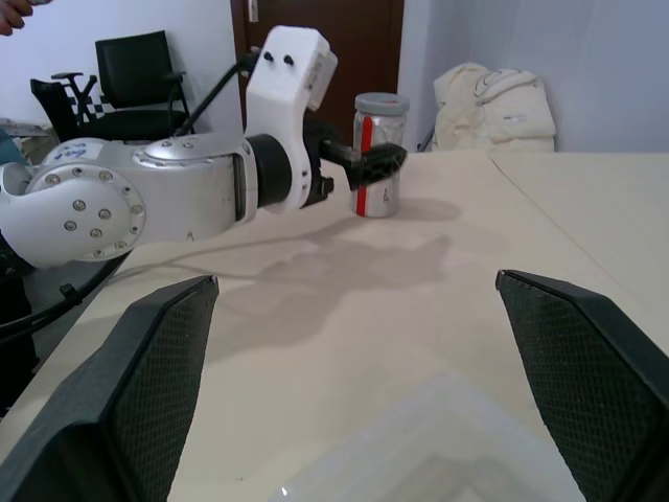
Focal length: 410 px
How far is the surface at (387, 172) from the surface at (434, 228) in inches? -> 4.3
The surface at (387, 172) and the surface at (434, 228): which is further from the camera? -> surface at (434, 228)
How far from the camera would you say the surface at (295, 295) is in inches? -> 12.7
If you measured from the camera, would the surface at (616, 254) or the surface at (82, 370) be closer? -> surface at (82, 370)
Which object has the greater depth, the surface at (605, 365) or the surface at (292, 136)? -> surface at (292, 136)
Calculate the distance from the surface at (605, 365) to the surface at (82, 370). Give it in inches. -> 3.2
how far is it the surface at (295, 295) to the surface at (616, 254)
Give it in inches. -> 11.8
